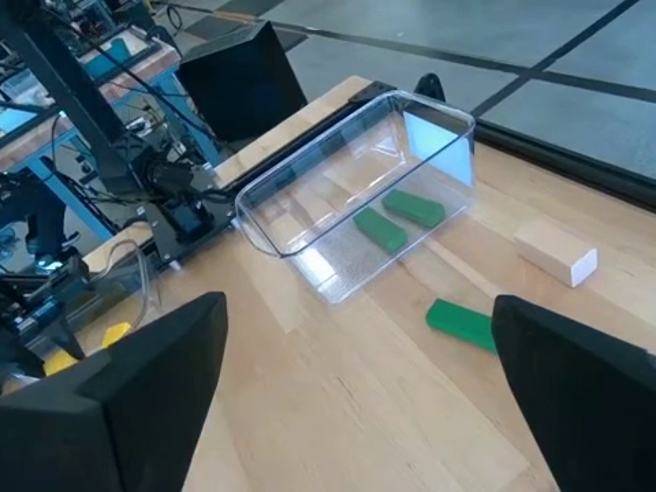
Q1. Can I get the width of the pale tan wooden block at (552, 248)? Tell me briefly.
A1. Around 4 cm across.

Q2. How far is the green block at (384, 233) located from the pale tan wooden block at (552, 248)? Tell me briefly.
A2. Roughly 15 cm.

